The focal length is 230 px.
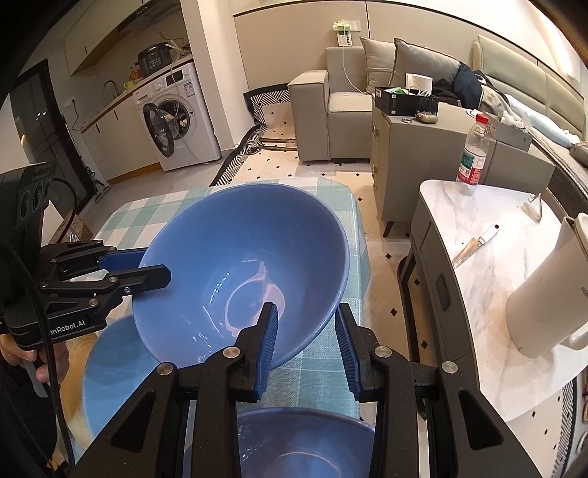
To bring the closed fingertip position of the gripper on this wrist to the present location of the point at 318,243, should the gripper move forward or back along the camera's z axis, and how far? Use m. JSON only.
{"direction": "forward", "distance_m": 0.046}

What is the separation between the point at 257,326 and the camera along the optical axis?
96mm

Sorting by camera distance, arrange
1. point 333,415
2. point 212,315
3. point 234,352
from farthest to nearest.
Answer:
1. point 212,315
2. point 333,415
3. point 234,352

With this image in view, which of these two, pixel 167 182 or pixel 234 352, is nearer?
pixel 234 352

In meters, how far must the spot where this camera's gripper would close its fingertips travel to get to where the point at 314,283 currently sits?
0.048

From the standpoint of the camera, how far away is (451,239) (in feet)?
1.296

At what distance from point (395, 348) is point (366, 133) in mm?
1044

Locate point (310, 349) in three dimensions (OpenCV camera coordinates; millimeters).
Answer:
(6, 100, 224)

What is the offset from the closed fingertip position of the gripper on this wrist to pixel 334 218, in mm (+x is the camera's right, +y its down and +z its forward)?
(20, -62, 29)

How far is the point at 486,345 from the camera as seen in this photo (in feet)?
0.830

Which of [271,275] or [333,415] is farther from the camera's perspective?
[271,275]

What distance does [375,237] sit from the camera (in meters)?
0.886

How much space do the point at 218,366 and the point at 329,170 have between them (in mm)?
1298

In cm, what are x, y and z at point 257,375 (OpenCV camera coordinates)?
(-1.7, 4.2, 6.9)

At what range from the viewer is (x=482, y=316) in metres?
0.286

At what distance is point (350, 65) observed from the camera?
1167mm

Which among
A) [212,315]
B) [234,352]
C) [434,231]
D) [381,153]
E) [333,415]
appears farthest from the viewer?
[381,153]

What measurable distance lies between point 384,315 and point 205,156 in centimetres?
161.8

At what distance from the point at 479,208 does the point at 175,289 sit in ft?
2.107

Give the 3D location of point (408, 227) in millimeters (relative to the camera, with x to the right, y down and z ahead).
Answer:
(447, -115, 893)

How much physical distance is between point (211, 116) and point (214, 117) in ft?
0.075

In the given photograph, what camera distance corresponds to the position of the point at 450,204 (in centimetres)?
46.0

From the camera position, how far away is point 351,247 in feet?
0.994

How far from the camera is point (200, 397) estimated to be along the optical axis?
0.053m

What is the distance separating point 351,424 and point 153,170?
95.02 inches

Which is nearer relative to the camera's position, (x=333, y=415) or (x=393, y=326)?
(x=333, y=415)

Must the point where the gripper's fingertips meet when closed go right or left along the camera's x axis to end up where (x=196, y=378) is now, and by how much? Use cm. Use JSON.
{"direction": "left", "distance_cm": 4.1}
